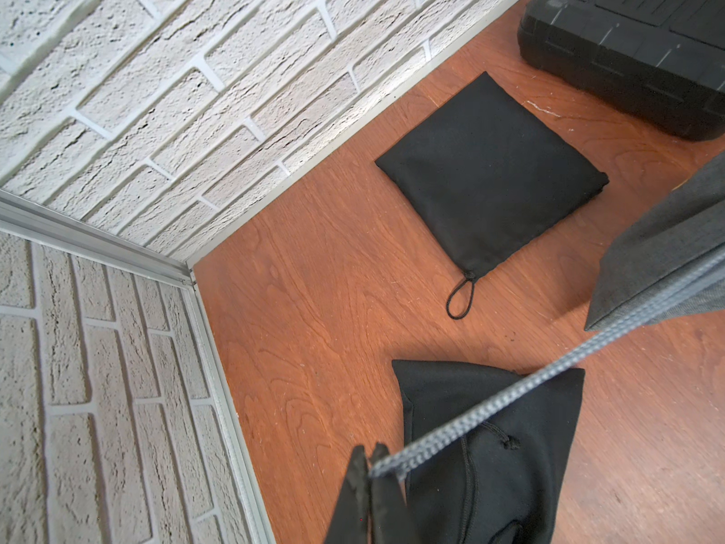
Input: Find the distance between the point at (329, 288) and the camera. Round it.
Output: Roughly 48 centimetres.
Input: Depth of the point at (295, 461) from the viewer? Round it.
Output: About 42 centimetres from the camera.
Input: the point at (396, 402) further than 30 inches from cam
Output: no
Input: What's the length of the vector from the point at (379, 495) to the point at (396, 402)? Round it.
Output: Estimated: 34 centimetres.
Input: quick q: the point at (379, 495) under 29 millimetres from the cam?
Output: no
